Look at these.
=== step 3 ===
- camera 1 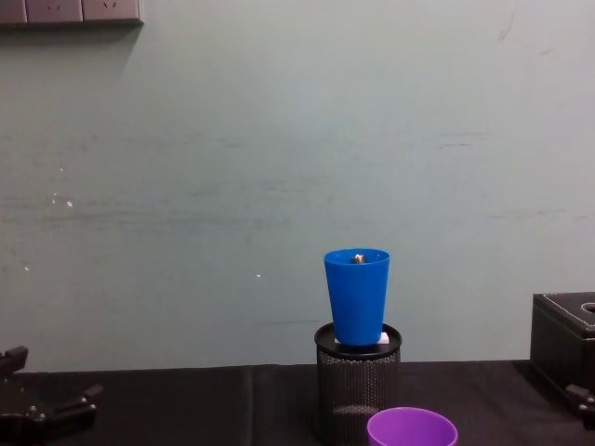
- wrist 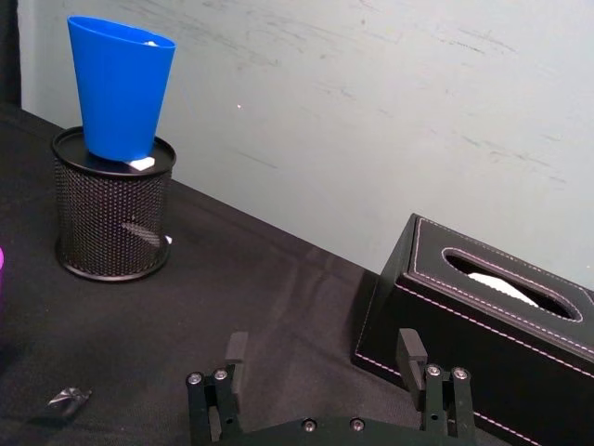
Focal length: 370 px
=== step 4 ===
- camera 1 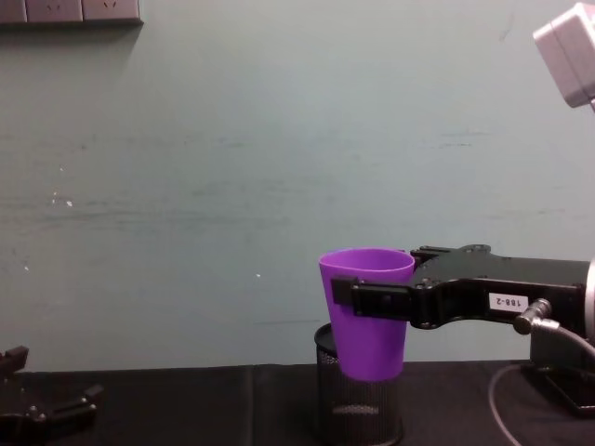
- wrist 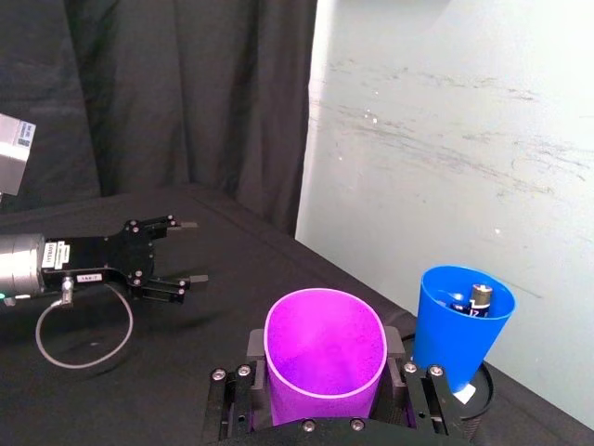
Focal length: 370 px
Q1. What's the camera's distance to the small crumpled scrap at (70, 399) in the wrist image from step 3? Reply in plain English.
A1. The distance between the camera and the small crumpled scrap at (70, 399) in the wrist image from step 3 comes out to 0.205 meters.

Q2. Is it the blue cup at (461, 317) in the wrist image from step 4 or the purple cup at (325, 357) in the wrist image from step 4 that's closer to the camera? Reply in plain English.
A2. Comparing how far the blue cup at (461, 317) in the wrist image from step 4 and the purple cup at (325, 357) in the wrist image from step 4 are from the camera, the nearer is the purple cup.

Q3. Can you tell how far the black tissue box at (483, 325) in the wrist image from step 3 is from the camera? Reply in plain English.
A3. The camera sees the black tissue box at (483, 325) in the wrist image from step 3 at a depth of 0.244 meters.

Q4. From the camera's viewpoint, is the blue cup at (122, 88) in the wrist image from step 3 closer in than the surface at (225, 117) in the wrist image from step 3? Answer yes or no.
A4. Yes.

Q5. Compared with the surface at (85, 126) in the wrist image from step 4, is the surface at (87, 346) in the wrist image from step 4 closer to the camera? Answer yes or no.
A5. Yes.

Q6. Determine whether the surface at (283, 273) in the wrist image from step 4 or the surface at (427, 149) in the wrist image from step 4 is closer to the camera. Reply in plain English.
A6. When the surface at (283, 273) in the wrist image from step 4 and the surface at (427, 149) in the wrist image from step 4 are compared by distance to the camera, the closer is the surface at (283, 273) in the wrist image from step 4.

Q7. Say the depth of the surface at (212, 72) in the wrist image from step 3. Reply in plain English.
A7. The estimated depth of the surface at (212, 72) in the wrist image from step 3 from the camera is 0.709 meters.

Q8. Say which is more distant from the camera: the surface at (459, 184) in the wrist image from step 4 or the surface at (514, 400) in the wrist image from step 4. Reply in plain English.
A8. Ranking the surface at (459, 184) in the wrist image from step 4 and the surface at (514, 400) in the wrist image from step 4 by depth, the farther comes out as the surface at (459, 184) in the wrist image from step 4.

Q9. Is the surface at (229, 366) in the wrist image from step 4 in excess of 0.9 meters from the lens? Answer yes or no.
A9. No.

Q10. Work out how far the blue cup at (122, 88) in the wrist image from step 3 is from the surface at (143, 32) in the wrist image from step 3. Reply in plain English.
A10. The blue cup at (122, 88) in the wrist image from step 3 and the surface at (143, 32) in the wrist image from step 3 are 0.062 meters apart.

